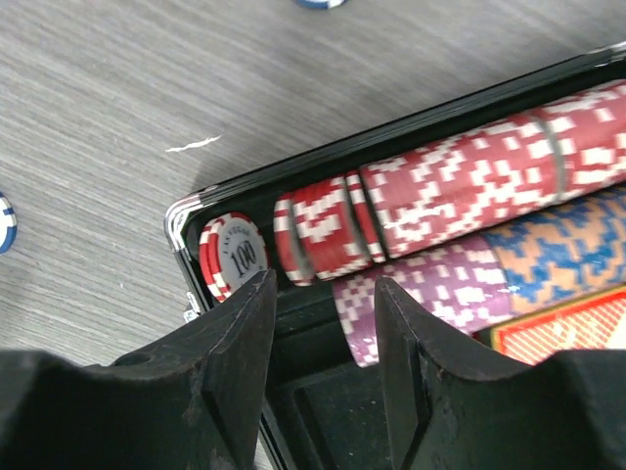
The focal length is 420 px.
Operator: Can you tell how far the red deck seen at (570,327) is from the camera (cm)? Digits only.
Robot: 18.9
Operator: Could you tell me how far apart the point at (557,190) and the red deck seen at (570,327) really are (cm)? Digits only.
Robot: 7.3
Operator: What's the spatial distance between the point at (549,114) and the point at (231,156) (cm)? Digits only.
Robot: 13.5
